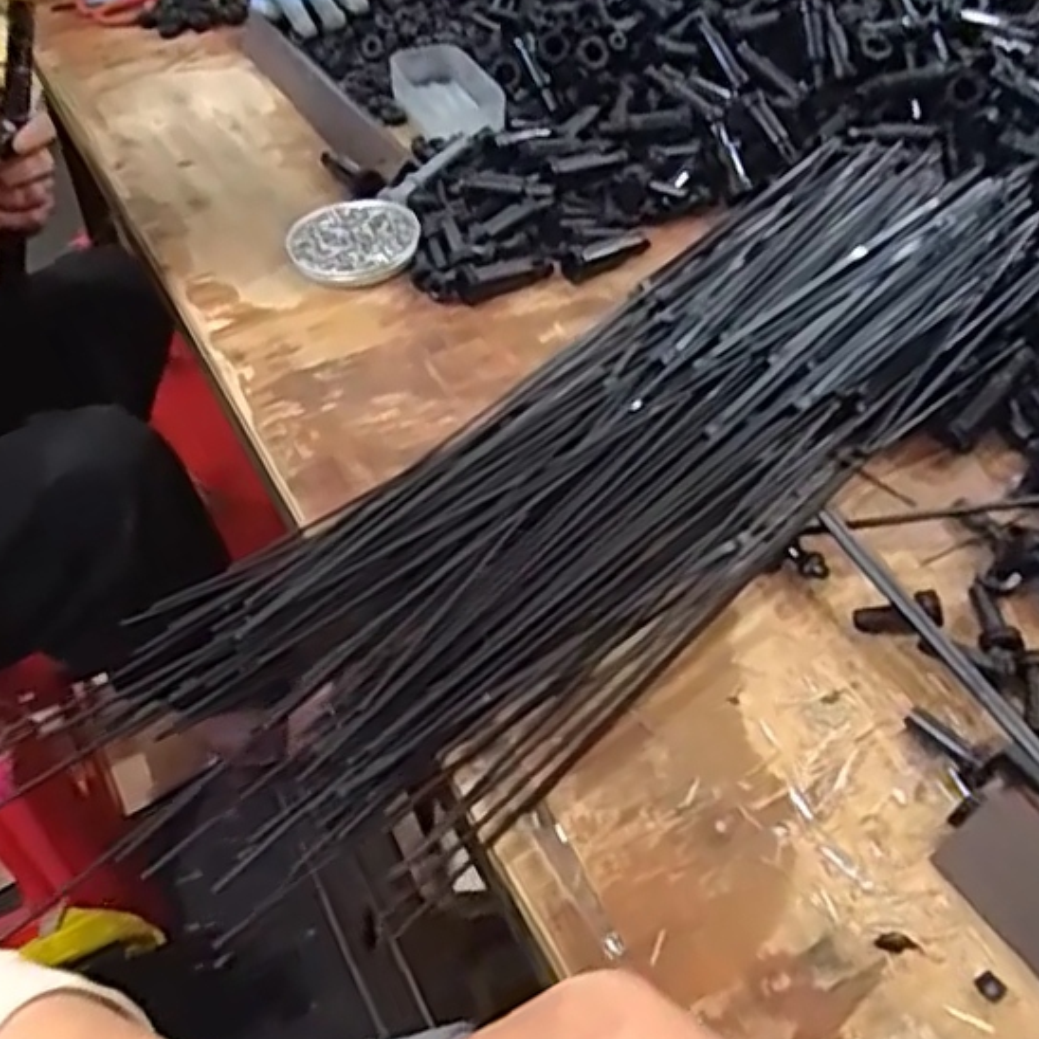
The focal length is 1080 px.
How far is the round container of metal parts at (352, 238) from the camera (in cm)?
75.0
